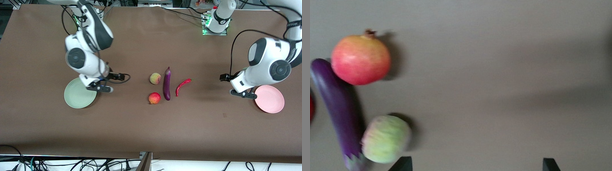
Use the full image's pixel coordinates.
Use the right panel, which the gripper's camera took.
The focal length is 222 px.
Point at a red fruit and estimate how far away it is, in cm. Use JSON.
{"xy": [361, 58], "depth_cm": 30.9}
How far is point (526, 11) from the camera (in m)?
0.329
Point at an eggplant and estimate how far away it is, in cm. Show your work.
Pixel: (342, 116)
Endpoints: (323, 59), (366, 170)
Apparent span = √((366 − 323)² + (170 − 59)²) = 119 px
Actual span ≈ 22.1 cm
Distance = focal length × actual span ÷ apparent span = 222 × 22.1 ÷ 119 = 41.2 cm
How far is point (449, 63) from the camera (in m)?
0.365
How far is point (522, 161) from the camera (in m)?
0.403
